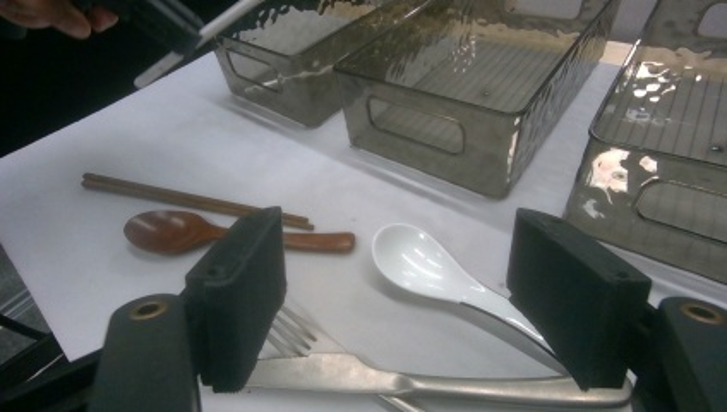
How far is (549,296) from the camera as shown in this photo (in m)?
0.082

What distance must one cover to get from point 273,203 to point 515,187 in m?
0.194

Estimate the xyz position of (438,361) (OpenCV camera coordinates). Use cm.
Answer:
(4.2, 8.6, 20.6)

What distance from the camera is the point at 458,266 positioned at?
0.231 meters

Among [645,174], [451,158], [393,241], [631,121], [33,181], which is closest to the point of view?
[645,174]

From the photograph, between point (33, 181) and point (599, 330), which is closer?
point (599, 330)

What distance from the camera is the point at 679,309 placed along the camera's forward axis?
6.1cm

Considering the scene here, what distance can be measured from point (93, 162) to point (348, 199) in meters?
0.291

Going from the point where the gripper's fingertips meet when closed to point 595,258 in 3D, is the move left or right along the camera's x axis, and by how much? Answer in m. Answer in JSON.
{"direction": "right", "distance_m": 0.036}

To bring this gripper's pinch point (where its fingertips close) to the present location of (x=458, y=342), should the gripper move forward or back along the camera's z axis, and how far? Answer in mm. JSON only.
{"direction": "forward", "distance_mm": 99}

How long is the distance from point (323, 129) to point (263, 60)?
0.278ft

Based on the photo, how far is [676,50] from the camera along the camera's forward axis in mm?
357

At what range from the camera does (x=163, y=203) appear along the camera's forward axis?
0.333m

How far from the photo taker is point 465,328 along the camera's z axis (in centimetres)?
21.6

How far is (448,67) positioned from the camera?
1.371 ft

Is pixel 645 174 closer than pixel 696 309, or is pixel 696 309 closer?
pixel 696 309

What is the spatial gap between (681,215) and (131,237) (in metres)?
0.391

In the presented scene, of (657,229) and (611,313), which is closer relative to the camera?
(611,313)

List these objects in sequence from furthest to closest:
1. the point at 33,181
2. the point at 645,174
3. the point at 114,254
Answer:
1. the point at 33,181
2. the point at 114,254
3. the point at 645,174

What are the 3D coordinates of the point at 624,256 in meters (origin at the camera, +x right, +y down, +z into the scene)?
(0.164, 0.031, 0.231)

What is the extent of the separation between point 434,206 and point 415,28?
0.643 ft

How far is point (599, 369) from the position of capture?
0.070 metres

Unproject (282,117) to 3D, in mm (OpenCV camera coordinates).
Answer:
(-87, -95, 399)

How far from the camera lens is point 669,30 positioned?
351 mm

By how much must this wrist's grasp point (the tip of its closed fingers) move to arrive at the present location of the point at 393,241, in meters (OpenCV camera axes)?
(0.011, 0.016, 0.134)

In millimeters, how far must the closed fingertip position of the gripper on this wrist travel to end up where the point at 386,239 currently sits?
134

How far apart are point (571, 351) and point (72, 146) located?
514 millimetres
